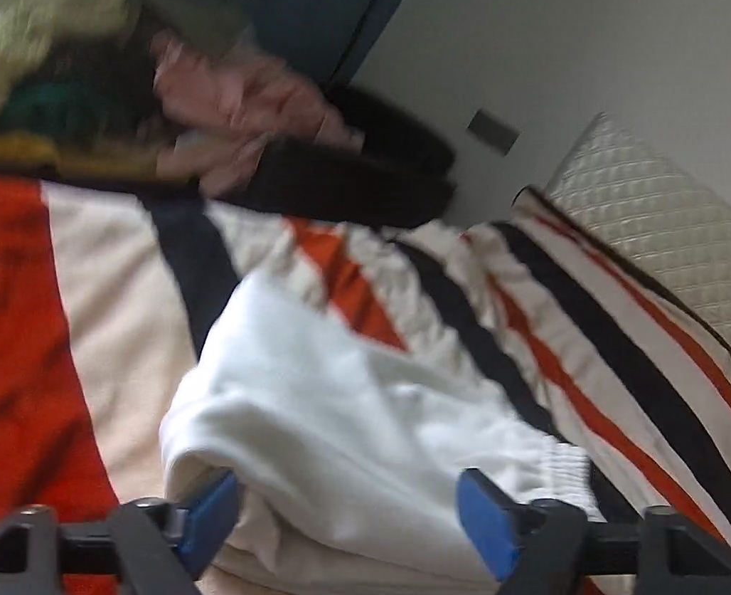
Find the depth of point (x=281, y=186). Give it in cm. Number only. -> 123
Could you check which is nearer to the camera, point (x=13, y=409) or point (x=166, y=347)? -> point (x=13, y=409)
Can you estimate how far point (x=216, y=151) is from point (x=13, y=409) (cm)? Number only. -> 94
What's the depth to point (x=624, y=470) (cm)? Number only. -> 77
